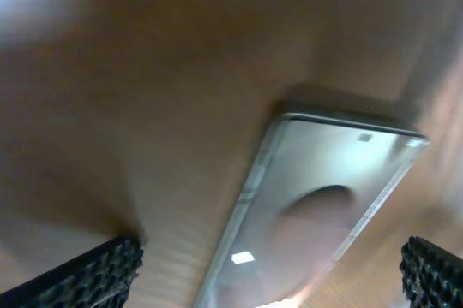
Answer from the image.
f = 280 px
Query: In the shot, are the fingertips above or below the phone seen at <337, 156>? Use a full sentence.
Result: In the shot, the fingertips are below the phone seen at <337, 156>.
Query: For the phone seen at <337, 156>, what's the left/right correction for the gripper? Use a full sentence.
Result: Lining my fingers up with the phone seen at <337, 156> takes a sideways move of 1.1 inches to the right.
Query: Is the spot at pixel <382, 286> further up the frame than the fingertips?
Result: Nope.
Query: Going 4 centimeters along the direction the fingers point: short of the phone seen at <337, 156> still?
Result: Nope.
